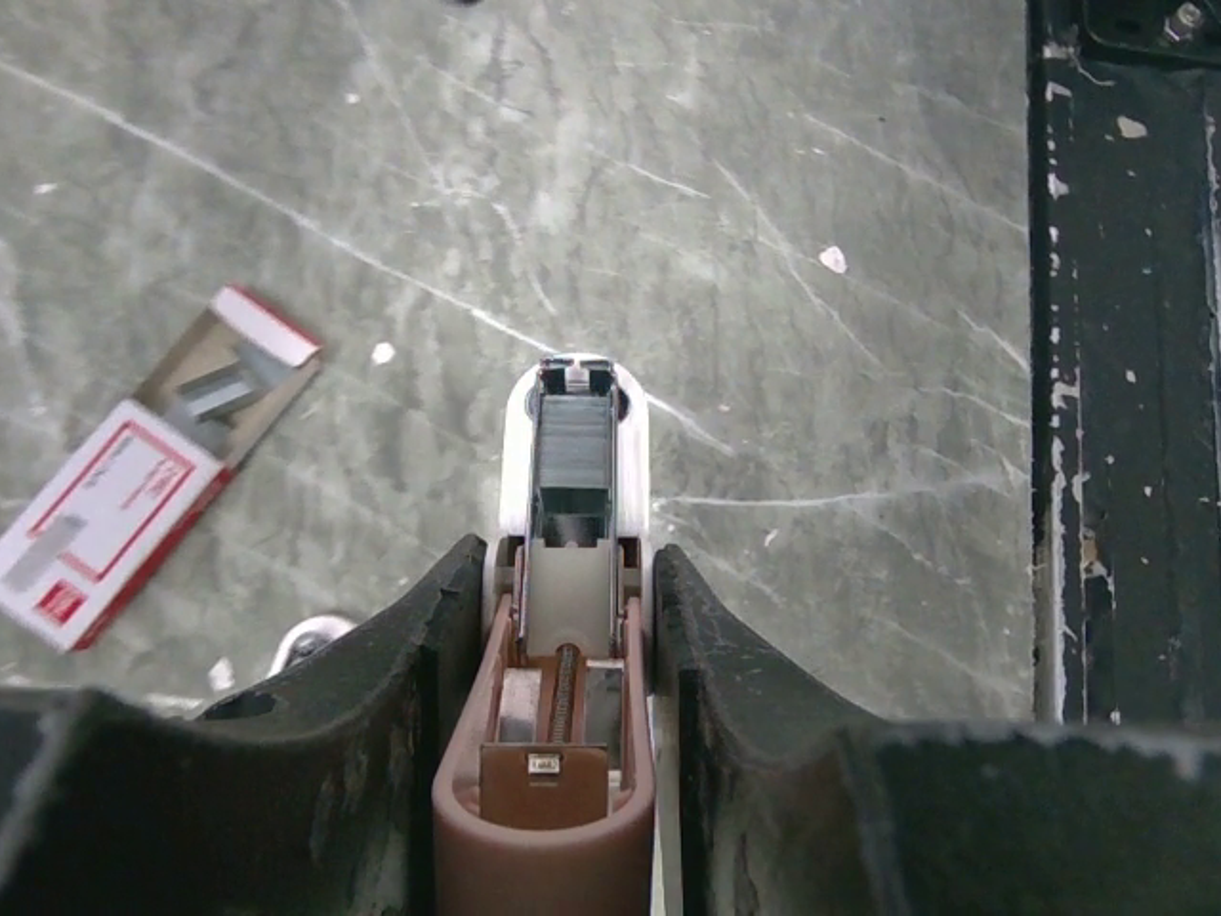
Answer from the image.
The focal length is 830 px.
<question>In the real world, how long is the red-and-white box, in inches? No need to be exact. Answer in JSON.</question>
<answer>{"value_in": 5}</answer>
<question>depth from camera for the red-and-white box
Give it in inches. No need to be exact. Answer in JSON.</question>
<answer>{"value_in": 10}</answer>
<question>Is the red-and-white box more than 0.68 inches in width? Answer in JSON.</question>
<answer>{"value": true}</answer>
